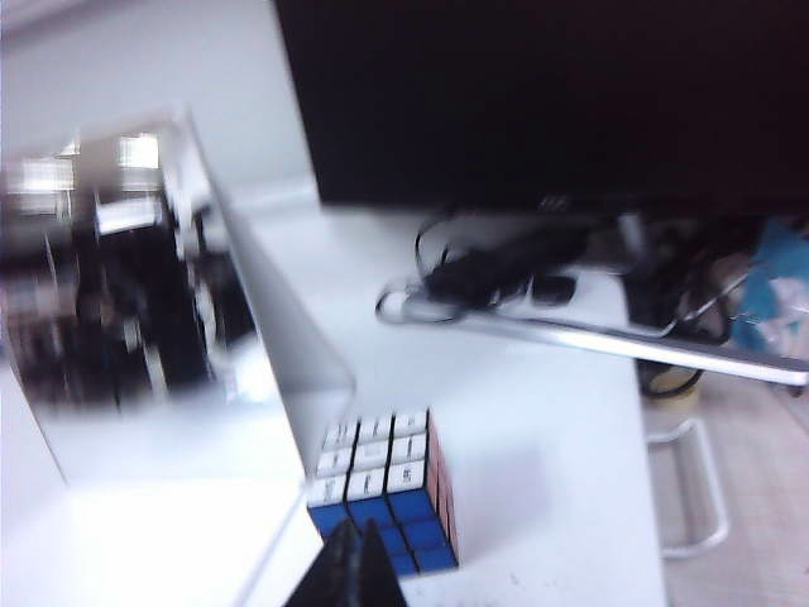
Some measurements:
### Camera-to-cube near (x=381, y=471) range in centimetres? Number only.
26.7

